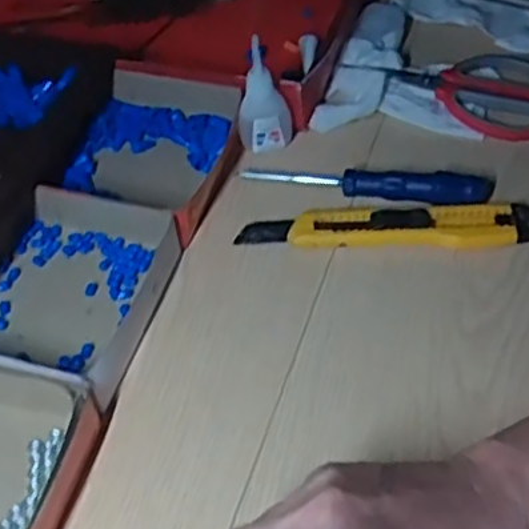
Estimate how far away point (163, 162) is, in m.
0.511
